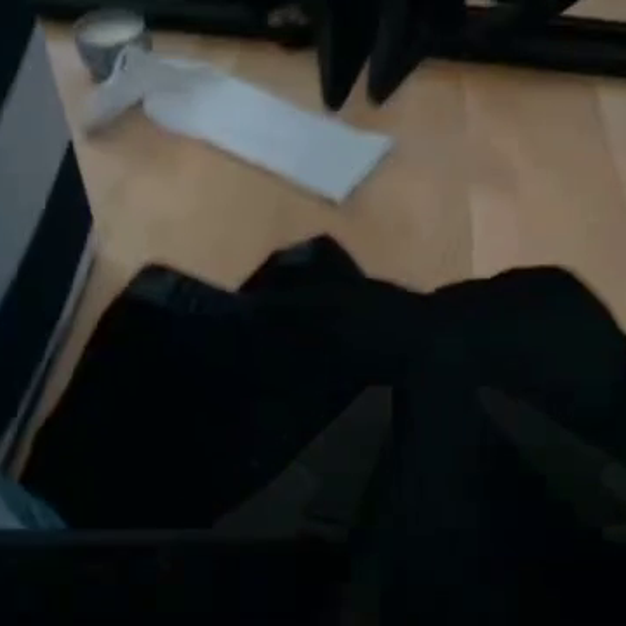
the small white cloth at x=258, y=133 axial distance ahead of gripper (m) ... 0.407
left or right from the gripper to the small white cloth at x=258, y=133 ... left
